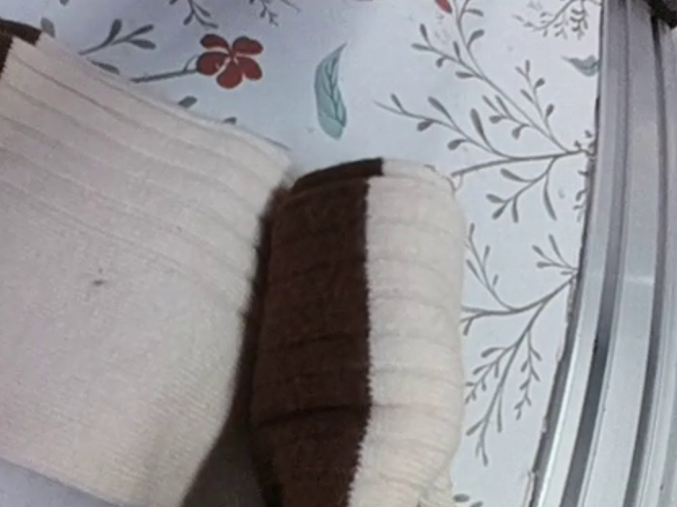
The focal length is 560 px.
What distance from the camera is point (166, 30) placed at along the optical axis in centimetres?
12.5

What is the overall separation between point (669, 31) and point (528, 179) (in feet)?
0.678

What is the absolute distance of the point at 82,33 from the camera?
0.376ft

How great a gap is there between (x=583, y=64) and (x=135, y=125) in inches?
7.33

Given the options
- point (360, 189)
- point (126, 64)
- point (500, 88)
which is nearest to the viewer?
point (360, 189)

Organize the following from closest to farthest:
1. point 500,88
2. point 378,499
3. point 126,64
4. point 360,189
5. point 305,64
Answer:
1. point 378,499
2. point 360,189
3. point 126,64
4. point 305,64
5. point 500,88

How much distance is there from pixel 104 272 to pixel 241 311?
2.6 cm

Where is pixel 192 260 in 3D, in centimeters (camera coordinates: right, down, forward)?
(-2.6, 0.1, 9.9)

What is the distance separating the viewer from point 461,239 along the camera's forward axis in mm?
103

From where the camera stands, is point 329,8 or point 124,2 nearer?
point 124,2

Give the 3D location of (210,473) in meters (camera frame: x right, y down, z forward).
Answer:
(-0.022, 0.039, 0.090)

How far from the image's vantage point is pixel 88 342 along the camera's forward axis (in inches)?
3.30

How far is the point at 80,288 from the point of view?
87 mm

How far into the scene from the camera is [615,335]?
0.165 m

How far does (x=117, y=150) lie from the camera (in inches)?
3.94

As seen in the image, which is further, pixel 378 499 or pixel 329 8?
pixel 329 8

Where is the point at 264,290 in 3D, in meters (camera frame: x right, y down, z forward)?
(-0.014, 0.007, 0.104)

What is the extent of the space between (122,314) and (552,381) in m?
0.116

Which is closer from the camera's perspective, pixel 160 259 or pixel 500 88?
pixel 160 259

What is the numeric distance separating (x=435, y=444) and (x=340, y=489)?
0.016m

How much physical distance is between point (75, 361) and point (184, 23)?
0.089 meters

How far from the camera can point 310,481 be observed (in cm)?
7.6

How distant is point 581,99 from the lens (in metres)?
0.198
